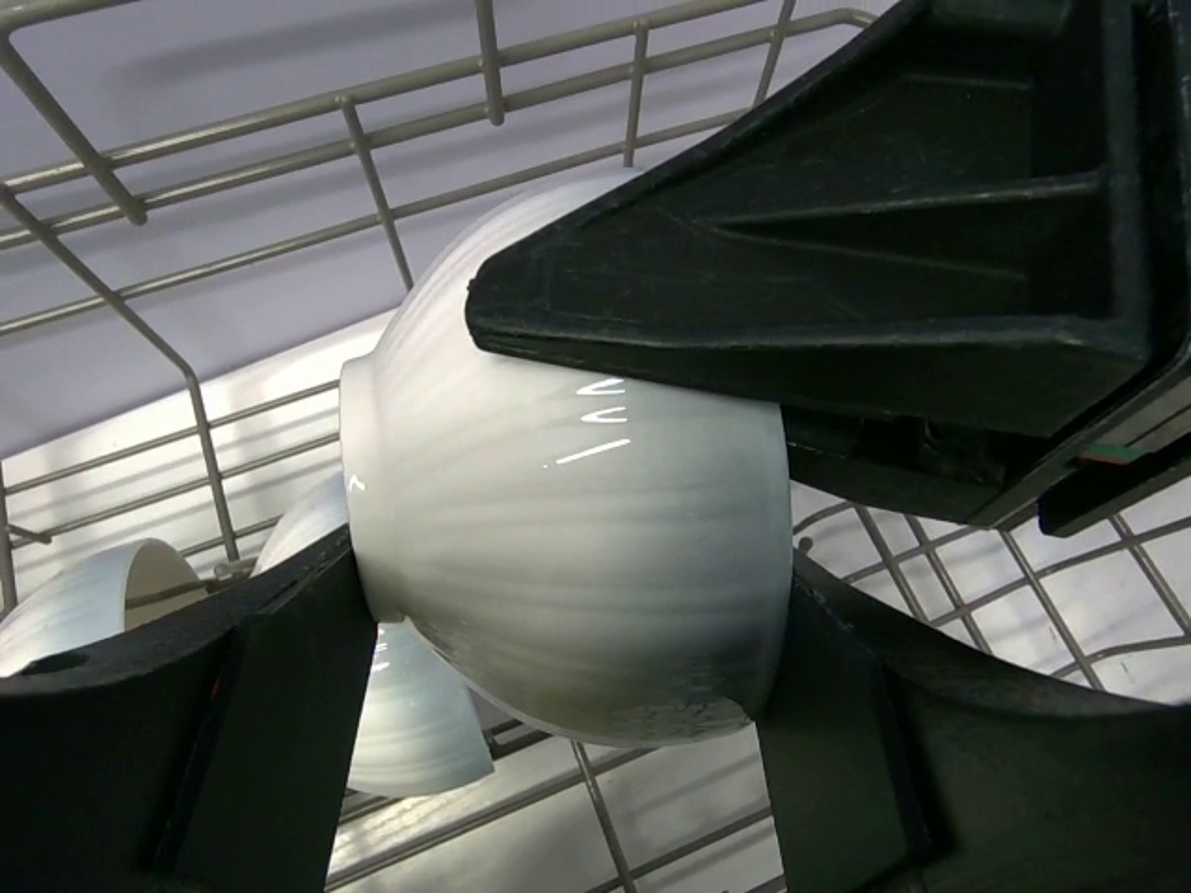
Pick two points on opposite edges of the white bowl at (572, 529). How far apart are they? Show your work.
Physical size ≈ 6.9 cm
Edges: (348, 491), (784, 443)
Size in the image = √((784 - 348)² + (491 - 443)²) = 439 px
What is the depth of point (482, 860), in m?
0.289
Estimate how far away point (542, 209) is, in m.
0.116
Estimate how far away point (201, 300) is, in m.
0.305
